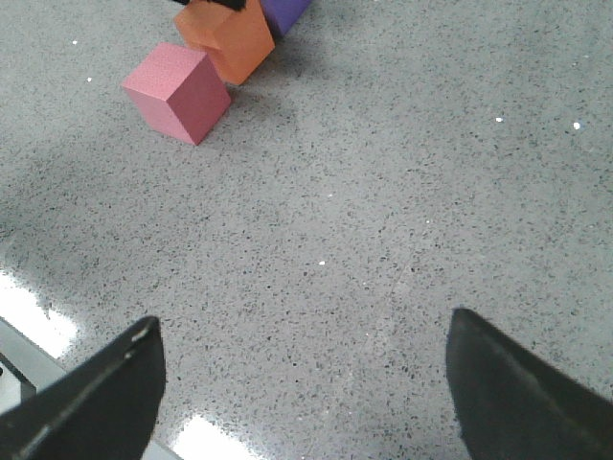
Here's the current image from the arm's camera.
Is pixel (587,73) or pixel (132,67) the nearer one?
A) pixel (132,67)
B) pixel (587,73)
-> B)
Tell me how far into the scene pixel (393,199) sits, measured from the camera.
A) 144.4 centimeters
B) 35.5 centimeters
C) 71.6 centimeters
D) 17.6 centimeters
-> B)
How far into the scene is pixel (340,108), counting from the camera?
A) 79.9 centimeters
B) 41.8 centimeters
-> B)
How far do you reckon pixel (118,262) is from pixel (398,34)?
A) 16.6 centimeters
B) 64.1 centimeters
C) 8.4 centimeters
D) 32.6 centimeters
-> D)
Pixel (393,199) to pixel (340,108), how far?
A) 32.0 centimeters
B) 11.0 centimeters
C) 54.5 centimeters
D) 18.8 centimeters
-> B)
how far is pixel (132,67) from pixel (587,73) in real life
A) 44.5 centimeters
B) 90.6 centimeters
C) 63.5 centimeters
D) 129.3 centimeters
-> A)
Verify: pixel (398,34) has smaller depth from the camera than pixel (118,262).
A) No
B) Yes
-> A)
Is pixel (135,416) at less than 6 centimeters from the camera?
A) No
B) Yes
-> A)
